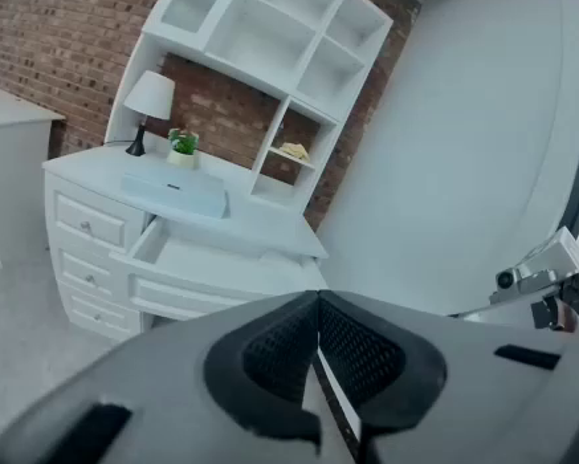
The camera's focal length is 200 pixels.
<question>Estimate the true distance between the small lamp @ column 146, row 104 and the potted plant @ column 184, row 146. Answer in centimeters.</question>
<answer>24.4 cm.</answer>
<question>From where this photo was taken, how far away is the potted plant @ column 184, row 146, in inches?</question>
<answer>31.7 in.</answer>
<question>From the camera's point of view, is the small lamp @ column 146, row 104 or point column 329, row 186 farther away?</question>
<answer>Point column 329, row 186.</answer>
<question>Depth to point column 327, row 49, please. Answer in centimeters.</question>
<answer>71.2 cm.</answer>
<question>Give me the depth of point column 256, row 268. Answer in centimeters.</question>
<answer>71.2 cm.</answer>
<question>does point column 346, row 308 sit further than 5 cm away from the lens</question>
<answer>Yes.</answer>
